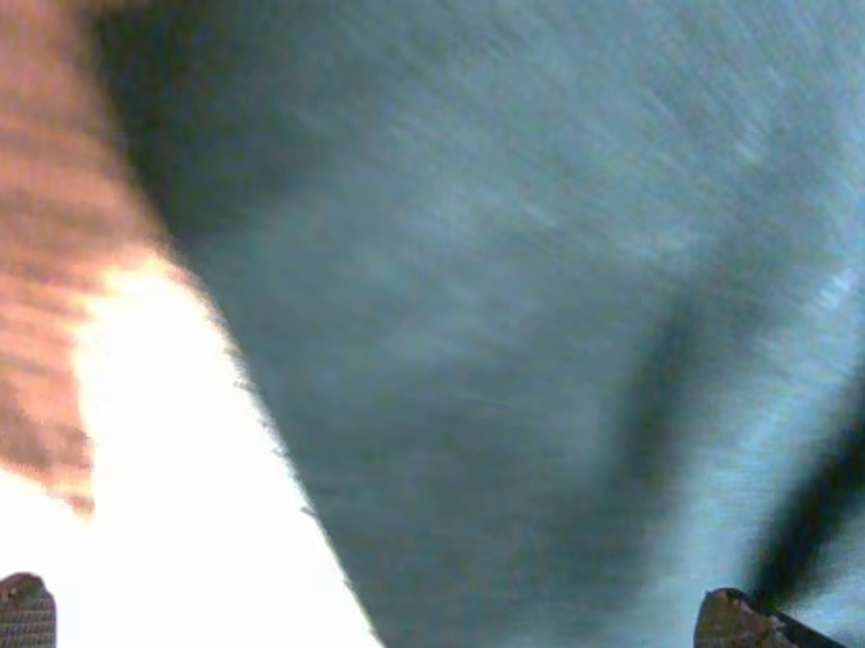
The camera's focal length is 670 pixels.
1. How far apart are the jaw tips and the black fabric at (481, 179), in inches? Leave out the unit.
2.6
